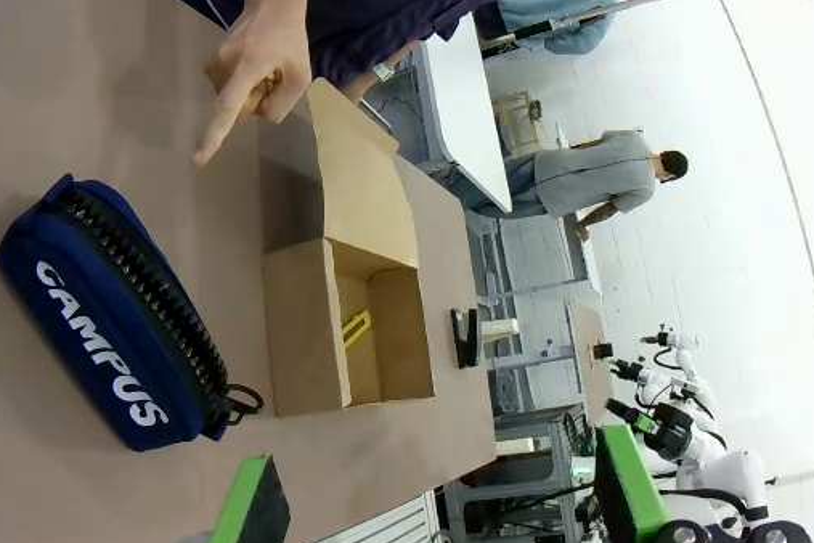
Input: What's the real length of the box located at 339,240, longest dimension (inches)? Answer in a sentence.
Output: From one end to the other, the box located at 339,240 is roughly 16.2 inches.
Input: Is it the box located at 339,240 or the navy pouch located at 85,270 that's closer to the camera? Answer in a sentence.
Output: Of the box located at 339,240 and the navy pouch located at 85,270, nearest the camera position is the navy pouch.
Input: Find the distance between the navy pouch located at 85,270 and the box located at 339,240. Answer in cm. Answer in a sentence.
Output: A straight line from the navy pouch located at 85,270 to the box located at 339,240 would be 33.2 centimetres long.
